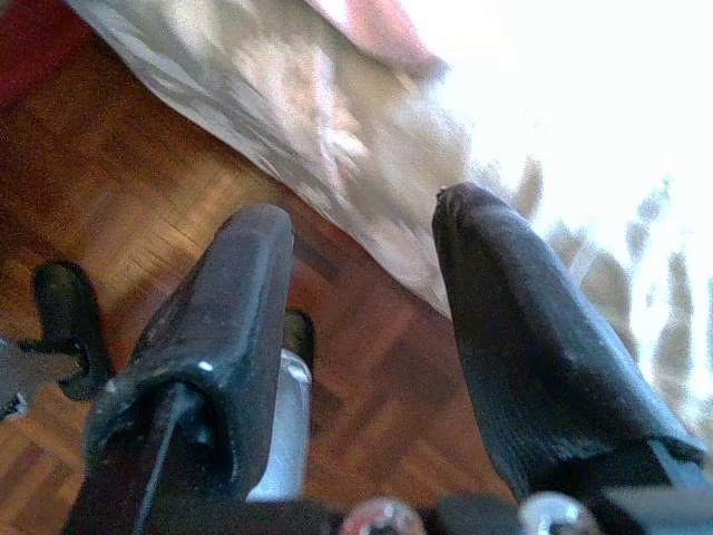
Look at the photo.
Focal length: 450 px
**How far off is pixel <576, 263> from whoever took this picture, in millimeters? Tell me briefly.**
In this image, the depth of pixel <576, 263> is roughly 239 millimeters.

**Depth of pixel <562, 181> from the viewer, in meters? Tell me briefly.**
Measured from the camera, pixel <562, 181> is 0.225 meters away.

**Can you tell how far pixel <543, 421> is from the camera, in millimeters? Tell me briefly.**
Seen from the camera, pixel <543, 421> lies at a depth of 62 millimeters.

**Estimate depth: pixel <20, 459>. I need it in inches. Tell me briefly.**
The distance from the camera to pixel <20, 459> is 25.8 inches.

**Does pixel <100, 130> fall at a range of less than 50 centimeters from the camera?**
no

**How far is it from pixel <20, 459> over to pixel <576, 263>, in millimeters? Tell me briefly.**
The 3D distance between pixel <20, 459> and pixel <576, 263> comes to 787 millimeters.

